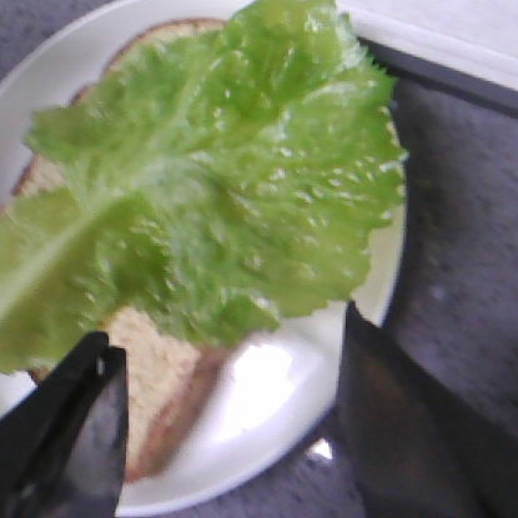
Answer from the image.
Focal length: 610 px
Question: Quick check: fingertips to the slice seen at (160,382), along the approach axis, how far in cm?
Answer: Around 5.7 centimetres

Question: In the image from the wrist camera, what shift lines the gripper up on the slice seen at (160,382) in cm?
Answer: Left 2.0 centimetres, down 4.5 centimetres

Question: Is the lettuce seen at (221,181) positioned less than 5 centimetres from the arm's fingertips? Reply YES or NO.
Answer: NO

